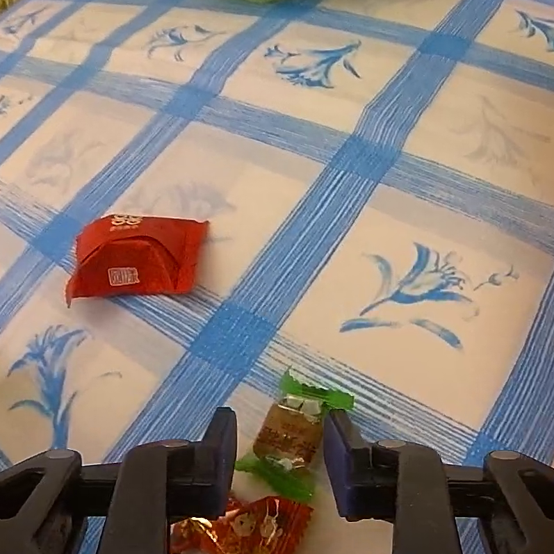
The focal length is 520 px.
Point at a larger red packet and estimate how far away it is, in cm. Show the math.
Pixel: (126, 253)
Edges: (76, 260), (199, 249)
Apparent span = √((199 - 76)² + (260 - 249)²) = 123 px
Actual span ≈ 5.5 cm
Depth = focal length · actual span / apparent span = 520 · 5.5 / 123 = 23.3 cm
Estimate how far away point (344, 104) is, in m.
0.267
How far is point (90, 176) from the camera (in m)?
0.281
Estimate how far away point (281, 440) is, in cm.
16.9
